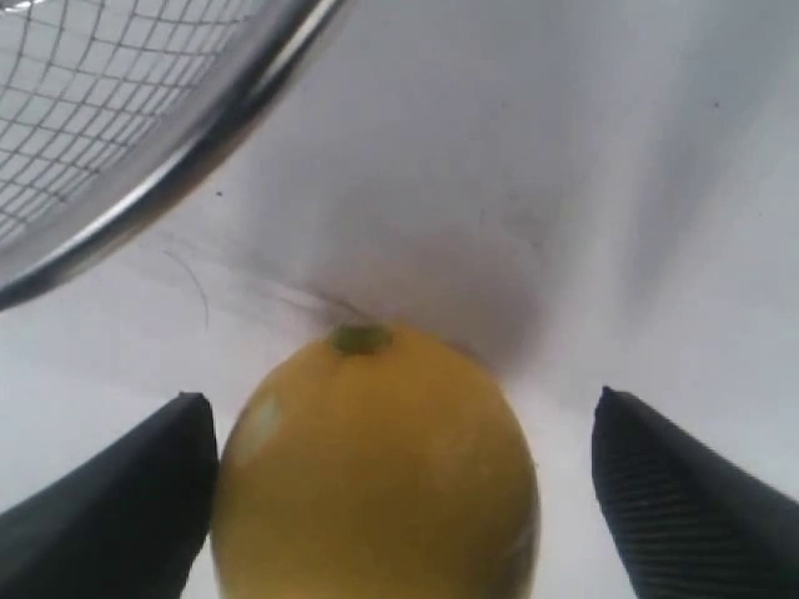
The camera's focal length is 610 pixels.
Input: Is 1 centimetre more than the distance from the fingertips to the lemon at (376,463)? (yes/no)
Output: No.
